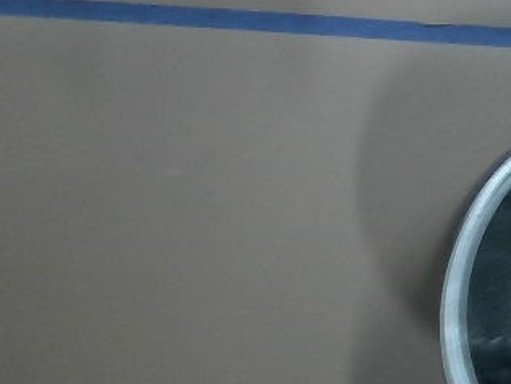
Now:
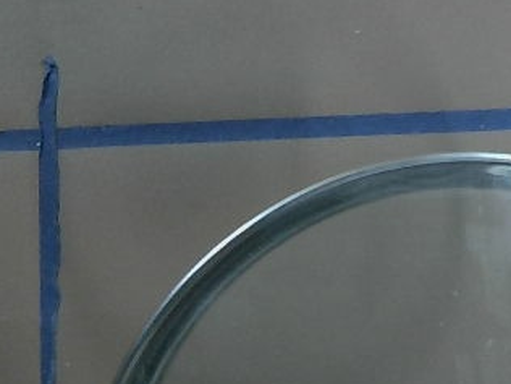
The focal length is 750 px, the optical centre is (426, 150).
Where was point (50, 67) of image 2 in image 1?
out of view
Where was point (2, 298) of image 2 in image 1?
out of view
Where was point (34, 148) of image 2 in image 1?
out of view
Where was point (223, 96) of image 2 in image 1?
out of view
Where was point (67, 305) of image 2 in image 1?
out of view
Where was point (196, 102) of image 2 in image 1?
out of view
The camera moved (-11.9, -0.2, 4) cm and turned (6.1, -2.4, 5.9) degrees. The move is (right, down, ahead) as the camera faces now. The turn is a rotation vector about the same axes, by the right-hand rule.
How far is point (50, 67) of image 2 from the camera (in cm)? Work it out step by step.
Same point in image 1: out of view, so can't triangulate
Estimated depth: about 34.6 cm
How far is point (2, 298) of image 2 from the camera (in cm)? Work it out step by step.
Same point in image 1: out of view, so can't triangulate
Estimated depth: about 34.0 cm
